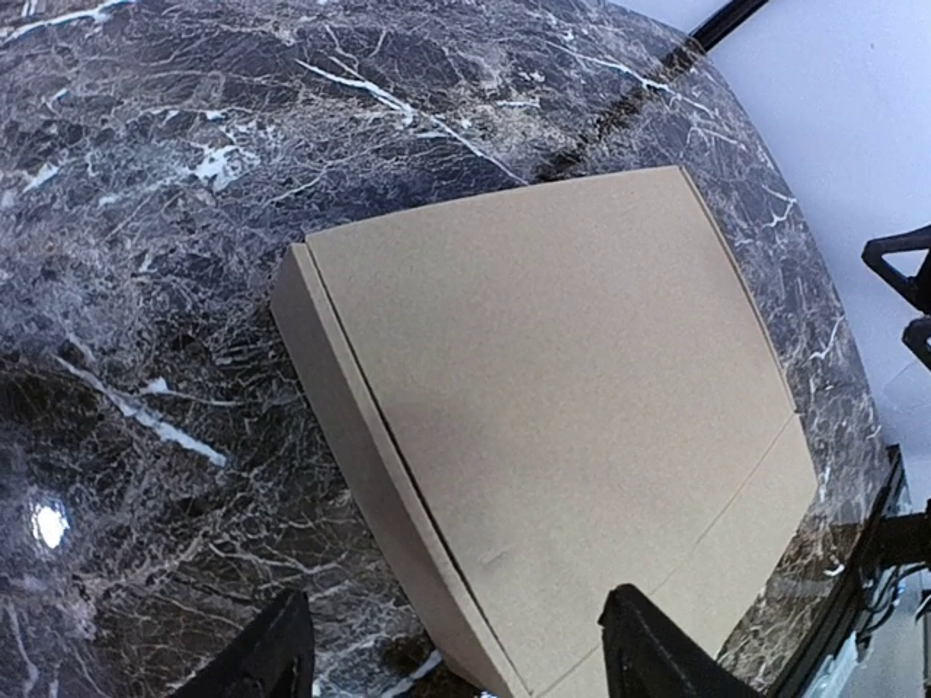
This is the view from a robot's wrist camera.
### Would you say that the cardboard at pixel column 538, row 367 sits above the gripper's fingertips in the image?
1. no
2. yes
2

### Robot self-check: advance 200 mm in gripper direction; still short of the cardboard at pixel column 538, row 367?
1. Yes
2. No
2

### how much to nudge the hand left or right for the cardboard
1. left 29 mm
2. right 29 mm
2

